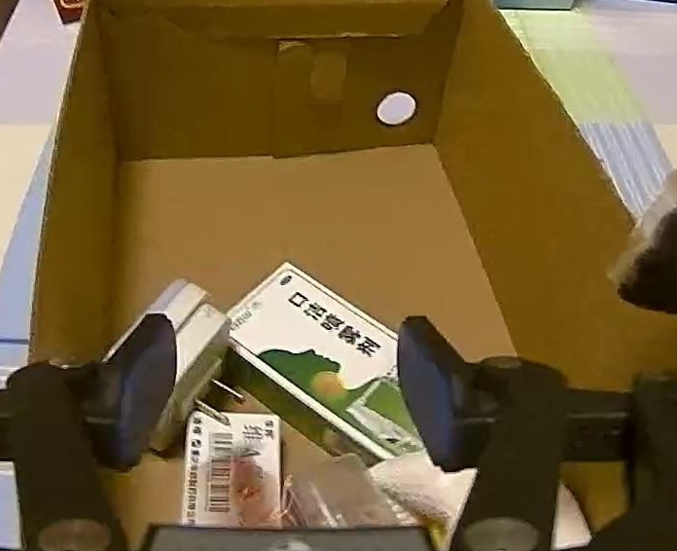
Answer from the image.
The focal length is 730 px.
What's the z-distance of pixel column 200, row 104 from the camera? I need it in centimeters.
Around 41.8 cm.
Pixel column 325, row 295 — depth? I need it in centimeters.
Around 35.3 cm.
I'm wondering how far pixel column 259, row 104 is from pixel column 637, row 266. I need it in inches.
Around 11.8 in.
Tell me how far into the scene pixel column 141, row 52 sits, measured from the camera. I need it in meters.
Around 0.382 m.
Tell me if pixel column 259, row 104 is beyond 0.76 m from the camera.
No.
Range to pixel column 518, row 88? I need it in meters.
Around 0.343 m.
